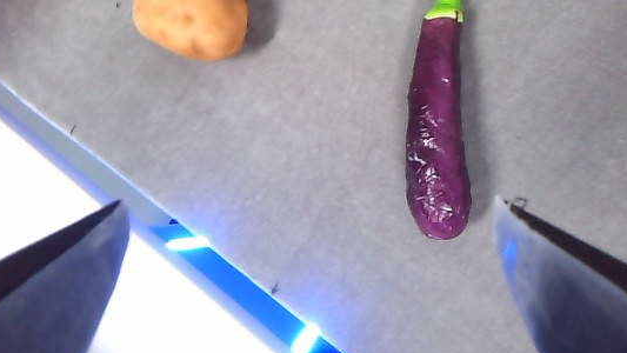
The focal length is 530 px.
Left/right offset of the eggplant @ column 438, row 119 with respect to the end effector?
A. left 77 millimeters
B. right 77 millimeters
Answer: B.
The eggplant @ column 438, row 119: how far in front of the fingers, along the direction the hand points?
A. 403 millimeters
B. 808 millimeters
C. 1619 millimeters
D. 201 millimeters
Answer: D.
